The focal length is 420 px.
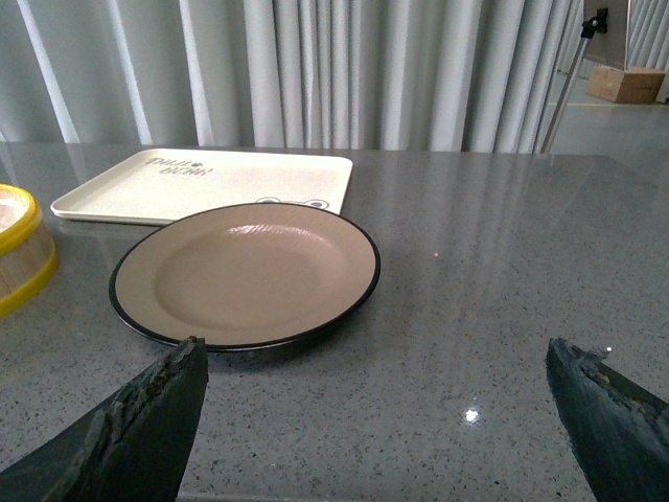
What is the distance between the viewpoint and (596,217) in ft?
1.789

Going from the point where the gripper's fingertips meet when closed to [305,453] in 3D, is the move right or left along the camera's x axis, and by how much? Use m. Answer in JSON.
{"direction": "left", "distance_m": 0.026}

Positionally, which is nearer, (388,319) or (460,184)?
(388,319)

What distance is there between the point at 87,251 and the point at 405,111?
565 millimetres

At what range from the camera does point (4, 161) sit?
71.0 cm

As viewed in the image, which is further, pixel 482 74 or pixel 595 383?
pixel 482 74

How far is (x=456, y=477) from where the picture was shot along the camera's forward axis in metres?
0.241

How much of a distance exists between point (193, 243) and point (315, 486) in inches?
10.23

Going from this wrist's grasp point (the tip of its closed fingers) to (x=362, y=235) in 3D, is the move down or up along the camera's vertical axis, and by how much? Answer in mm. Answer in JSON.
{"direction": "up", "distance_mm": 41}

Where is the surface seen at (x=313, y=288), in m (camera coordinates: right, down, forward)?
(-0.019, 0.028, 0.369)

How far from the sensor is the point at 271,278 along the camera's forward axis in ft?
1.277

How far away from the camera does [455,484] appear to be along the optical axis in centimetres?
23.6

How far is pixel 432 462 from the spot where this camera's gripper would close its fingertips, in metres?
0.186

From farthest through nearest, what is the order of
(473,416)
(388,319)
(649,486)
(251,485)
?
(388,319) > (473,416) > (251,485) > (649,486)

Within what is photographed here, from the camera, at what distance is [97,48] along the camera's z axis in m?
0.746

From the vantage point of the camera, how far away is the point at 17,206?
41.3 centimetres

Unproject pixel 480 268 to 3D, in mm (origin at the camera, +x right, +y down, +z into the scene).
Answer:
(153, 13, 437)

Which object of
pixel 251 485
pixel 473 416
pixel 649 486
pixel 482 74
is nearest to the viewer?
pixel 649 486

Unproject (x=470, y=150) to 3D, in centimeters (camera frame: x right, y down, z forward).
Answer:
(26.4, -20.6, 80.6)

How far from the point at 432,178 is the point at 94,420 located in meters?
0.640

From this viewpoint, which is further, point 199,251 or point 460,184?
point 460,184

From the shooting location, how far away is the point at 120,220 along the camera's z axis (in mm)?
514

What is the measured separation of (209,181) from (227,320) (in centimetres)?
35.7

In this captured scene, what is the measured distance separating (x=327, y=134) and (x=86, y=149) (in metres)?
0.450

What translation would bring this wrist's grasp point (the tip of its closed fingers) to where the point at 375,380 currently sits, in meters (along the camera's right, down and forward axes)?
(0.022, 0.068, 0.203)

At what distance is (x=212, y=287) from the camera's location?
38.1cm

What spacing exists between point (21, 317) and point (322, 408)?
282 millimetres
